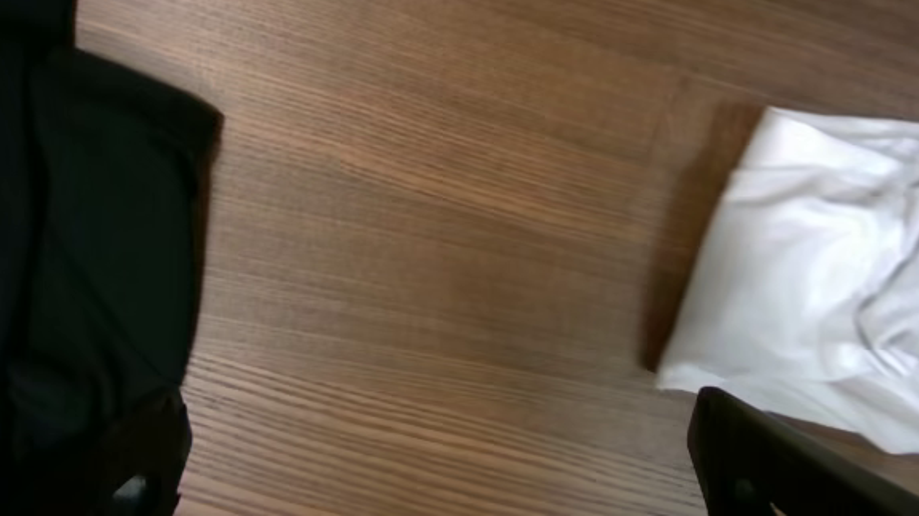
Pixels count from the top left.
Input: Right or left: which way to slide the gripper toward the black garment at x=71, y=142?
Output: Relative to my fingers, the black garment at x=71, y=142 is on my left.
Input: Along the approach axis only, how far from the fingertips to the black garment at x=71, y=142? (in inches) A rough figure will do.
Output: Projected onto the approach axis, the distance from the fingertips to the black garment at x=71, y=142 comes to 6 inches.
